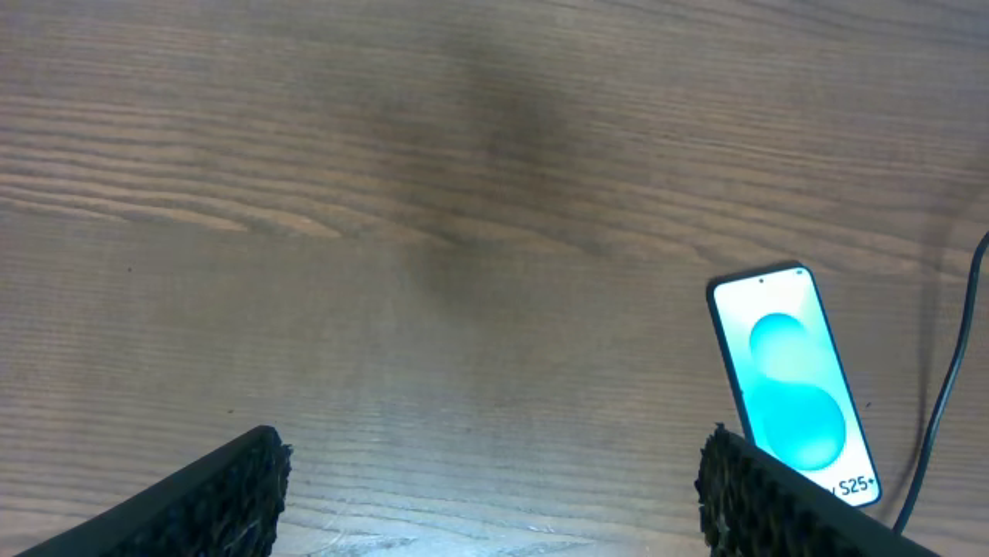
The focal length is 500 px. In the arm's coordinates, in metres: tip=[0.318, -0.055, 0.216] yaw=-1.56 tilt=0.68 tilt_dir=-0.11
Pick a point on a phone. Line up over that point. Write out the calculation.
Phone: pixel (791, 392)
Going straight down, the gripper lands at: (459, 411)
Error right in the image ≈ 0.213 m
Error up in the image ≈ 0.013 m
Image right, in the arm's axes = (cos(yaw), sin(yaw)) = (cos(-1.56), sin(-1.56)) = (0.011, -1.000)
Image up, in the arm's axes = (-sin(yaw), cos(yaw)) = (1.000, 0.011)
Move = error right · image right + error up · image up = 0.213 · (0.011, -1.000) + 0.013 · (1.000, 0.011) = (0.015, -0.213) m
Goal = tip + move = (0.318, -0.055) + (0.015, -0.213) = (0.333, -0.268) m
Length of the move = √(0.015² + (-0.213)²) = 0.214 m
Lined up before the move (within 0.02 m)? 0.214 ≥ 0.02, so no
